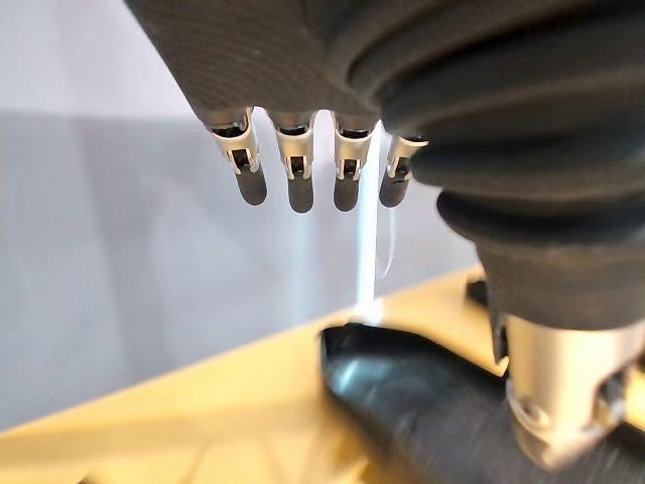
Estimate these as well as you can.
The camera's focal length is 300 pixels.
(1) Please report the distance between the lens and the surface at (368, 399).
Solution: 10.7 in
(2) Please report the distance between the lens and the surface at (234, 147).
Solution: 5.0 in
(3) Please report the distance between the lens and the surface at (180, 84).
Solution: 3.0 in
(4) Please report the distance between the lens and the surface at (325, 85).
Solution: 2.9 in
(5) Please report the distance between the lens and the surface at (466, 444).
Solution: 9.0 in
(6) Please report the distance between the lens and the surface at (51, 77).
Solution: 17.5 in
